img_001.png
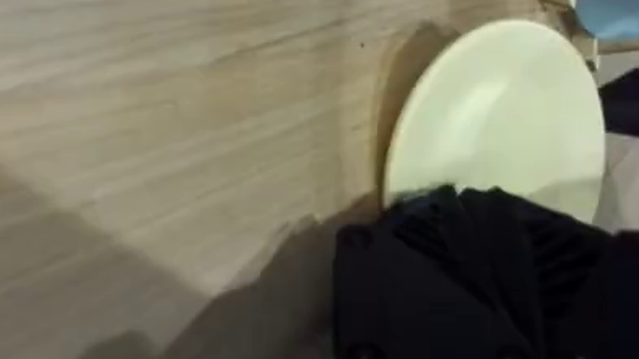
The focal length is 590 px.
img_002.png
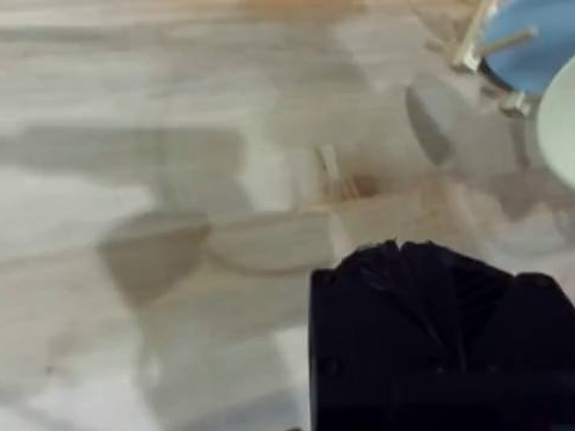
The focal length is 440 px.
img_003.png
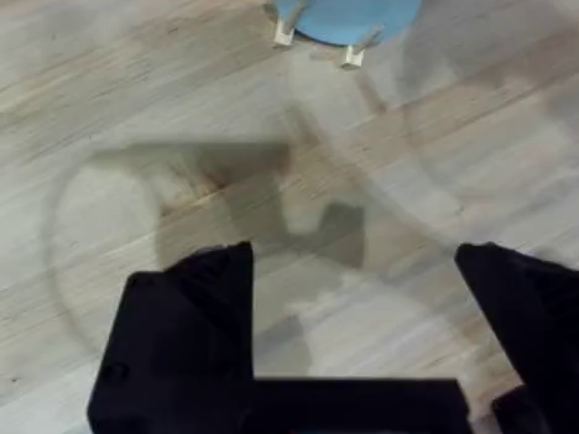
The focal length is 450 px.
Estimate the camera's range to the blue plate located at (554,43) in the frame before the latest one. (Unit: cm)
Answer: 32.5
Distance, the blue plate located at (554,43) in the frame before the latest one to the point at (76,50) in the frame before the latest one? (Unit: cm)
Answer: 33.7
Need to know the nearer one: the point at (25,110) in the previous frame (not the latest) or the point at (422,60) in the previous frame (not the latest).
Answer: point at (25,110) in the previous frame (not the latest)
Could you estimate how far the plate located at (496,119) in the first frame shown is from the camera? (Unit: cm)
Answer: 20.8
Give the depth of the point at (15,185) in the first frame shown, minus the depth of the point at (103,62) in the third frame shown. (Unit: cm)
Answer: -28.4
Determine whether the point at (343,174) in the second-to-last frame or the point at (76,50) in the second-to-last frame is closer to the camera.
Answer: point at (76,50) in the second-to-last frame
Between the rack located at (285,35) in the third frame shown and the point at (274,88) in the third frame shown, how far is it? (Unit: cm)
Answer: 4.7
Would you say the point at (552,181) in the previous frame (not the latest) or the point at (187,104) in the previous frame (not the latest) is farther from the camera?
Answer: point at (552,181) in the previous frame (not the latest)
